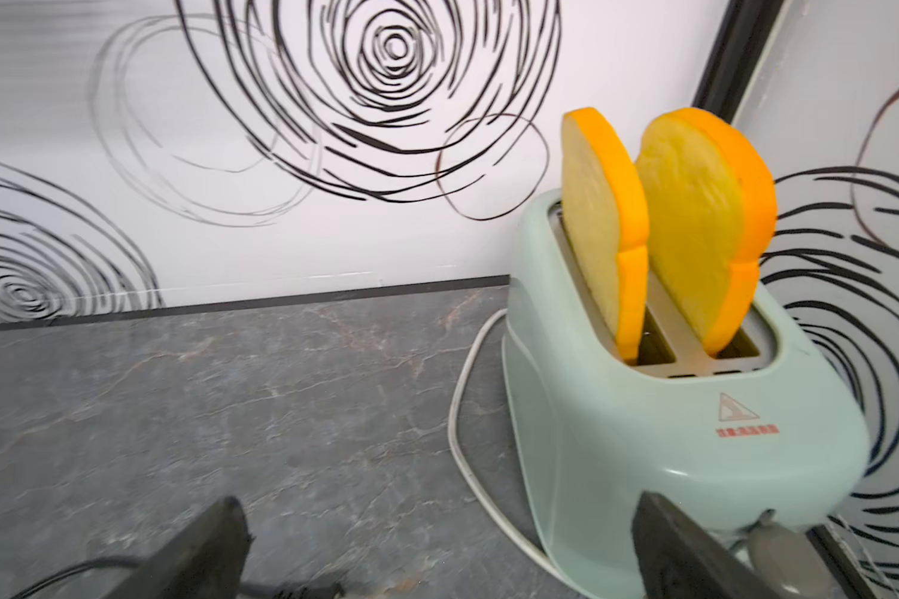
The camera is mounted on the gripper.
[request] What is the remaining forward travel for the fingers to reach the mint-green toaster at (735,432)? No need to be exact.
[reply] About 61 millimeters.
[request] Tell me whether the mint-green toaster at (735,432) is left or right of the end effector.
[reply] It's right for the mint-green toaster at (735,432).
